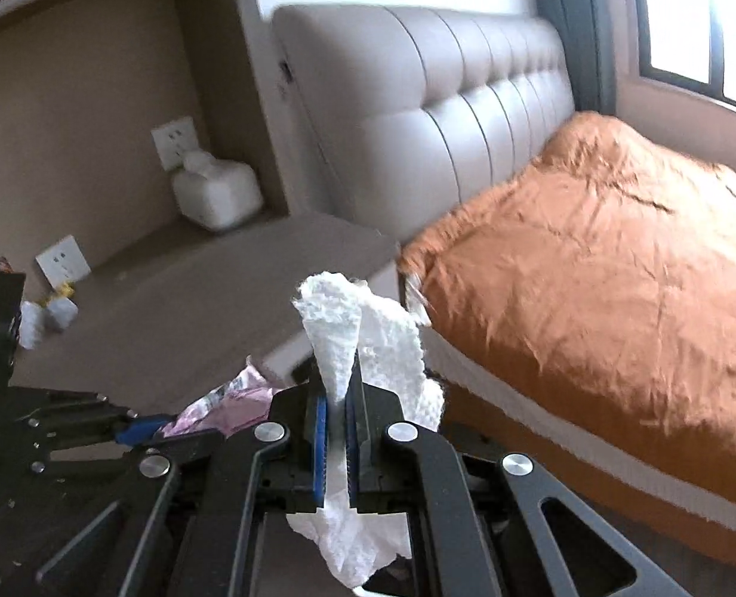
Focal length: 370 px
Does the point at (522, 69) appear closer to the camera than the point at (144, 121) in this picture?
Nope
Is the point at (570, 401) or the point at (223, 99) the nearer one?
The point at (223, 99)
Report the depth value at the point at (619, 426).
Approximately 53.4cm
